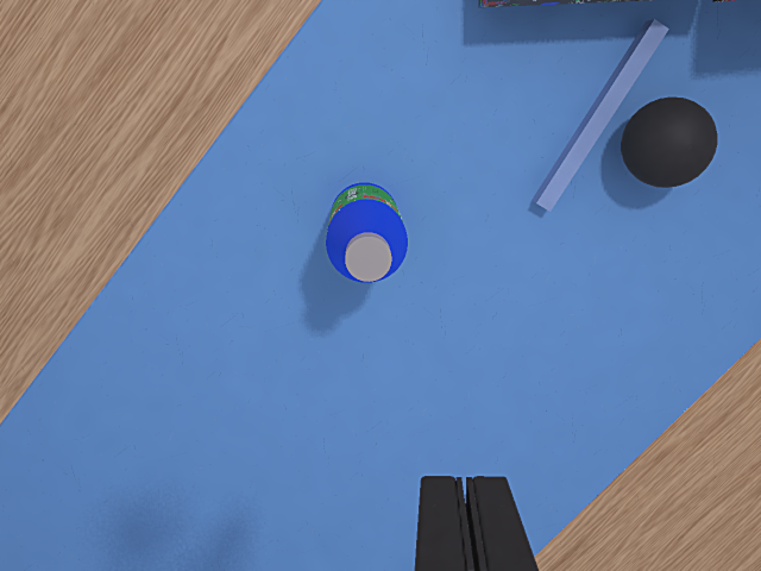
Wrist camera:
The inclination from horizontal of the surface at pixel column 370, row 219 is 62 deg.
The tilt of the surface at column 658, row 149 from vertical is 53 deg.
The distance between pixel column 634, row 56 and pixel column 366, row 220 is 10.5 inches.
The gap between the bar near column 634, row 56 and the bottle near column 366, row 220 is 4.6 inches.
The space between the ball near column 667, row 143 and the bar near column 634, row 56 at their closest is 0.5 inches.
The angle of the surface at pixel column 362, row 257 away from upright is 90 deg.
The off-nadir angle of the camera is 17 deg.
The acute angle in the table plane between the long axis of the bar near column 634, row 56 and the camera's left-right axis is 60 deg.
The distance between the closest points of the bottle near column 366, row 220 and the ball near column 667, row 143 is 7.4 inches.
